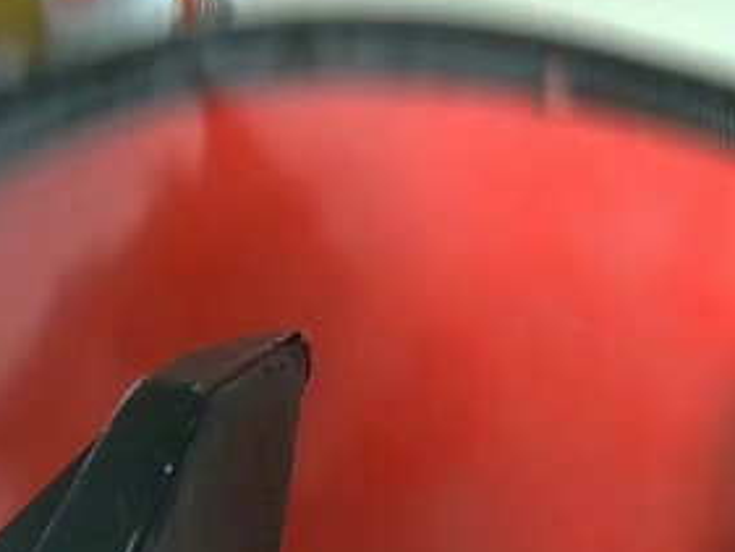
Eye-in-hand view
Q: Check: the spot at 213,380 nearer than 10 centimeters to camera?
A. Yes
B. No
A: A. Yes
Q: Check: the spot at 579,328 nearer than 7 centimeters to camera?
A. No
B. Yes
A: A. No
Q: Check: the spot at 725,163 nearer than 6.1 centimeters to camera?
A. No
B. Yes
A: A. No
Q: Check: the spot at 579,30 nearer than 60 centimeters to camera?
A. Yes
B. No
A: A. Yes
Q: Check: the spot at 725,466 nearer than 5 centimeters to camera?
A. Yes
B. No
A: B. No
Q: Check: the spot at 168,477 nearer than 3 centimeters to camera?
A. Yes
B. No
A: B. No
